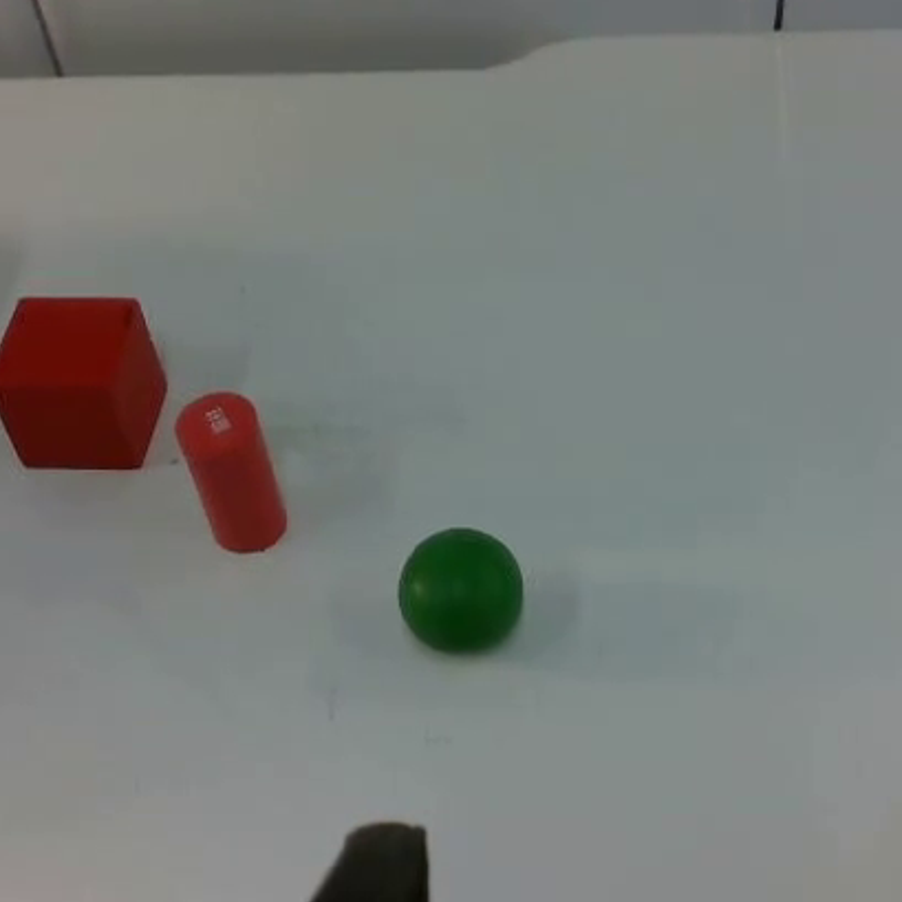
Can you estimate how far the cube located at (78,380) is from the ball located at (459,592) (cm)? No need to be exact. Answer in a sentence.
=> The distance separating the ball located at (459,592) and the cube located at (78,380) is roughly 17 cm.
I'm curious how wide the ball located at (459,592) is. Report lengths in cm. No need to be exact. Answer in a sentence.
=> The estimated width of the ball located at (459,592) is 4 cm.
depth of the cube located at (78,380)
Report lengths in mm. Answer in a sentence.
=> The cube located at (78,380) sits 505 mm from the camera.
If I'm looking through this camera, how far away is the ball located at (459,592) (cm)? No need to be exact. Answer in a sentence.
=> The ball located at (459,592) lies at roughly 45 cm from the camera.
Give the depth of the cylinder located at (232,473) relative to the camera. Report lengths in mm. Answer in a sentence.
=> The depth of the cylinder located at (232,473) is 478 mm.
